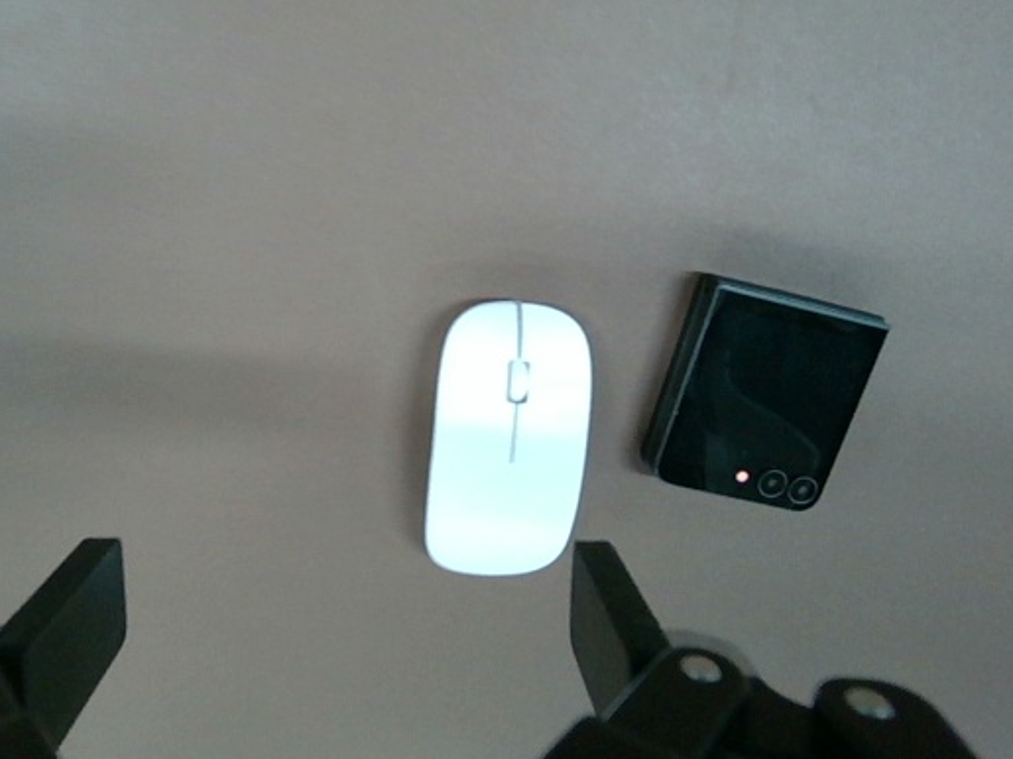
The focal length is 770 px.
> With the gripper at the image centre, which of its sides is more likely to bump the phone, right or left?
Right
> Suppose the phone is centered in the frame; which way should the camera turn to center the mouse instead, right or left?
Left
